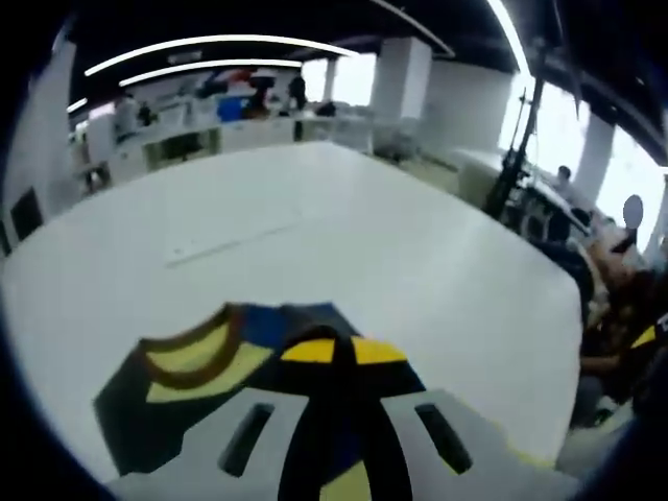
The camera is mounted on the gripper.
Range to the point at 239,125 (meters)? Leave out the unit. 1.73
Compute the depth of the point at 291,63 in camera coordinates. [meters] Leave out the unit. 4.72
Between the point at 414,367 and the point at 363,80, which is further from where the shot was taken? point at 363,80
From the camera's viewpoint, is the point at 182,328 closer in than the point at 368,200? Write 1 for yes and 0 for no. 1
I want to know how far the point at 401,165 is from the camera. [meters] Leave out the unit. 3.53
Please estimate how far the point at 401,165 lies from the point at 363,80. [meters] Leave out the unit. 2.74
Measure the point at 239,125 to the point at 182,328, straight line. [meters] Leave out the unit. 2.12
